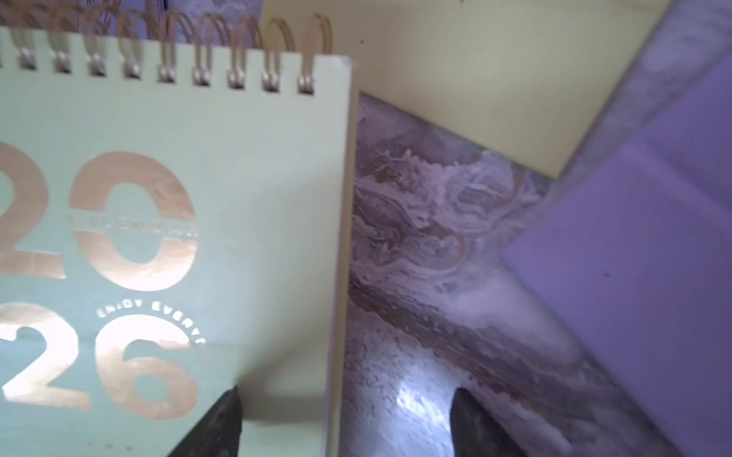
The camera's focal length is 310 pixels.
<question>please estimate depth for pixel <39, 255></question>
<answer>Roughly 77 mm.</answer>
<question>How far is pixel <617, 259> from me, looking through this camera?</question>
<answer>78 mm from the camera.</answer>
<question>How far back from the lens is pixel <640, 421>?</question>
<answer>Pixel <640, 421> sits about 79 mm away.</answer>
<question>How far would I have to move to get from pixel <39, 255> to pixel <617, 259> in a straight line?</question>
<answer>It comes to 151 mm.</answer>
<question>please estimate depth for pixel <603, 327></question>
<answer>Estimated at 80 mm.</answer>
